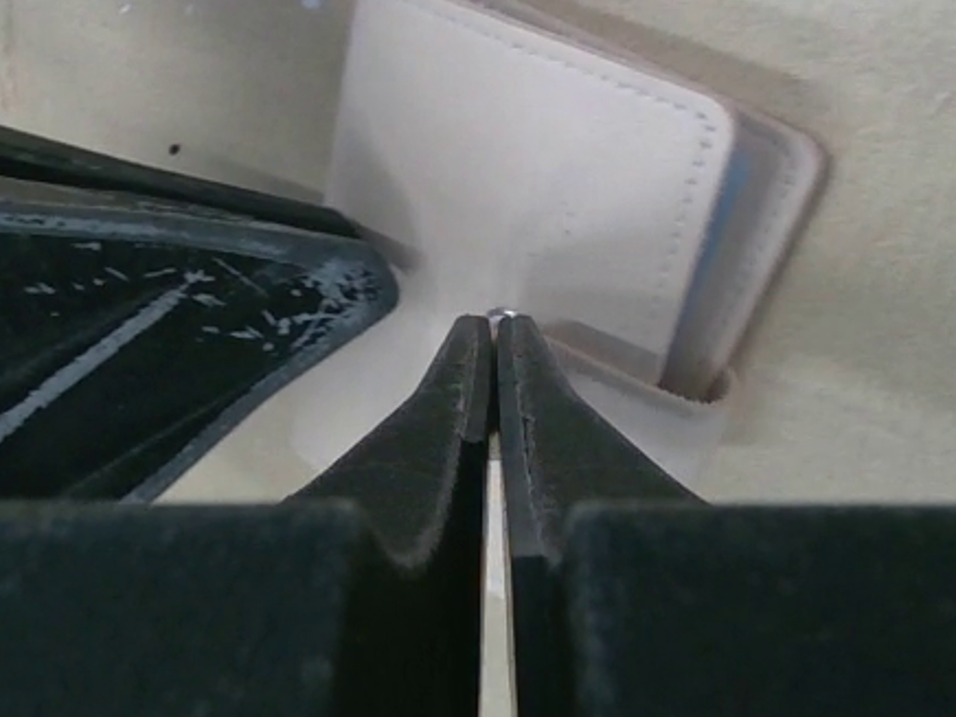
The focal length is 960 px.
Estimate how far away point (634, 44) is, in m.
0.152
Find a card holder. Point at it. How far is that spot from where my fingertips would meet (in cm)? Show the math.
Where the fingertips would meet: at (494, 335), depth: about 15.0 cm
Card holder: at (555, 165), depth: about 15.3 cm
Ahead = object depth - fingertip depth = 15.3 - 15.0 = 0.3 cm
Right of the fingertips: about 1.0 cm
Down from the fingertips: about -2.7 cm
Straight-line distance = sqrt(ahead^2 + right^2 + down^2) = sqrt(0.3^2 + 1.0^2 + (-2.7)^2) = 2.9 cm
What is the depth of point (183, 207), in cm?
14.1
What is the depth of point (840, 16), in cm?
13.6
